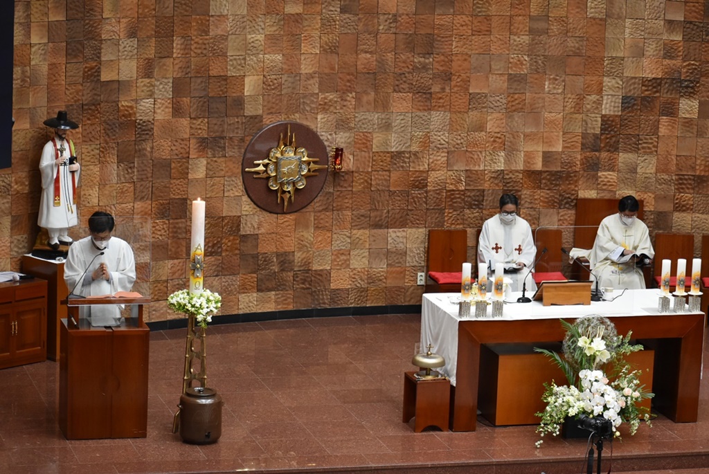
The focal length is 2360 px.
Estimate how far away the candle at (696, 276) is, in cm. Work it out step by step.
Edges: (698, 258), (695, 294)
Real span ≈ 31.4 cm
Span in the image = √((698 − 695)² + (294 − 258)²) = 36 px
Distance from the camera = focal length × real span ÷ span in the image = 2360 × 31.4 ÷ 36 = 2058.4 cm
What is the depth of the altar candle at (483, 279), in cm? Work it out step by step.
Edges: (483, 263), (482, 299)
Real span ≈ 30.2 cm
Span in the image = √((483 − 482)² + (299 − 263)²) = 36 px
Distance from the camera = focal length × real span ÷ span in the image = 2360 × 30.2 ÷ 36 = 1979.8 cm
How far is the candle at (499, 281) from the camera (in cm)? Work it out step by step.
Edges: (498, 262), (498, 299)
Real span ≈ 31.4 cm
Span in the image = 299 − 262 = 37 px
Distance from the camera = focal length × real span ÷ span in the image = 2360 × 31.4 ÷ 37 = 2002.8 cm
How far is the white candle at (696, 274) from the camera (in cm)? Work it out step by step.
Edges: (698, 258), (695, 294)
Real span ≈ 31.4 cm
Span in the image = √((698 − 695)² + (294 − 258)²) = 36 px
Distance from the camera = focal length × real span ÷ span in the image = 2360 × 31.4 ÷ 36 = 2058.4 cm
